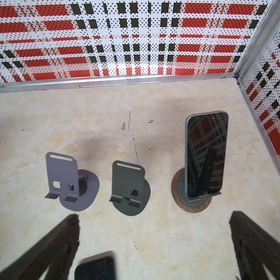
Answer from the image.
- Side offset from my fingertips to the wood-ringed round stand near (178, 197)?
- 2.1 in to the right
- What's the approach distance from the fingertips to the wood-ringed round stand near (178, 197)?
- around 7.5 in
